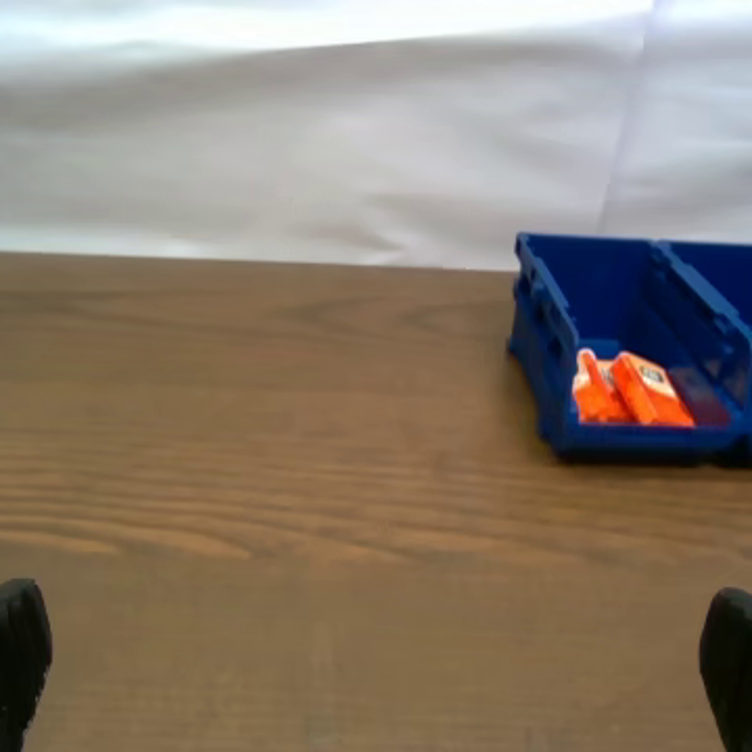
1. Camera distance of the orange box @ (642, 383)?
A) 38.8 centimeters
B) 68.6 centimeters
A
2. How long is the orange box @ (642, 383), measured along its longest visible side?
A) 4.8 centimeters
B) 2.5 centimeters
A
